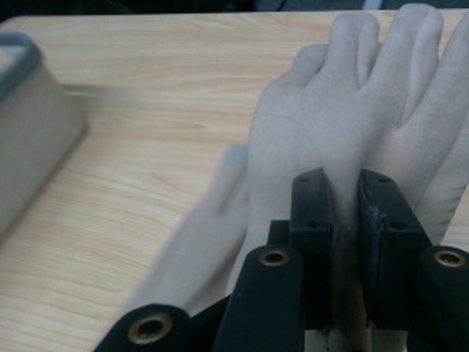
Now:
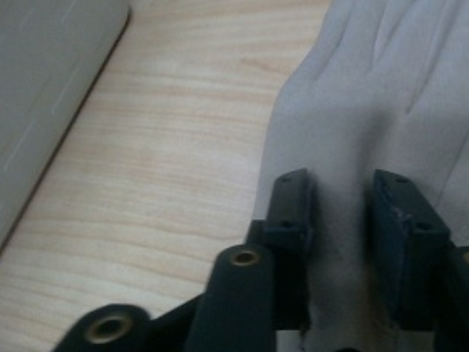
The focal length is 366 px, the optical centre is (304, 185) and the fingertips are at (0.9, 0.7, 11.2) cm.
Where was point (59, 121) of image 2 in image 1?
[20, 203]
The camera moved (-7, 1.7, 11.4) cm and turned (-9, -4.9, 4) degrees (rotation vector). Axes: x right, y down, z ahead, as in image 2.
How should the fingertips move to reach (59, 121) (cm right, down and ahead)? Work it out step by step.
Same point in image 1: (20, 203)
Lens distortion: small
Corrected for the turn = (20, 203) rotated by (9, 4.9, -4) degrees = (67, 164)
Parallax in y = 164 - 121 = 43 px
Pixels from centre = 164 - 185 = -21 px
Depth = (focal length · move down - pixels from centre · move ahead) / parallax = (366 · 1.7 - (-21) · 11.4) / 43 = (622.2 - (-239.4)) / 43 = 861.6 / 43 = 20.0 cm
Right of the camera = (x - centre x) · depth / focal length = (59 - 304) · 20.0 / 366 = -13.4 cm
Down from the camera = (y - centre y) · depth / focal length = (121 - 185) · 20.0 / 366 = -3.5 cm
Offset = (right, down, depth) - fingertips = (-13.4, -3.5, 20.0) - (0.9, 0.7, 11.2) = (-14.3, -4.2, 8.8) cm
Between the fingers? no
